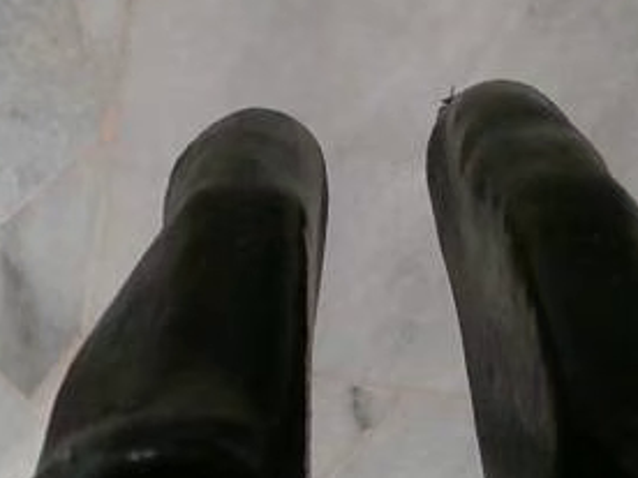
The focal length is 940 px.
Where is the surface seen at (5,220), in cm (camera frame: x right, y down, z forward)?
(-21.2, -1.3, 62.9)

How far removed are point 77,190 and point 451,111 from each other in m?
0.546

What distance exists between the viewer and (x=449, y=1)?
2.040 ft

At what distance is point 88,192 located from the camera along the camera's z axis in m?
0.628

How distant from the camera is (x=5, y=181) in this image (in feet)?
2.060

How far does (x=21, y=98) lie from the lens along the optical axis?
24.59 inches

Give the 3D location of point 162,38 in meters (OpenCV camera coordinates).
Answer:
(-0.106, -0.137, 0.622)

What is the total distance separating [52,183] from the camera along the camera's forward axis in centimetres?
62.8

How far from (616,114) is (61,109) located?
381 mm

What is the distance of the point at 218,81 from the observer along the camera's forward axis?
2.046 feet

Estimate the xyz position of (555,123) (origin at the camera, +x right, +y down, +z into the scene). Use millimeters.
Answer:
(29, -14, 109)

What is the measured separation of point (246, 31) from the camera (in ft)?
2.041

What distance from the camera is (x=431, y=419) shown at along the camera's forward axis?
2.076 feet

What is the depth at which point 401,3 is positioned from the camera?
2.040ft

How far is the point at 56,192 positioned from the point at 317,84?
0.630 feet

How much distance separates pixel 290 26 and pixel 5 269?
0.833ft
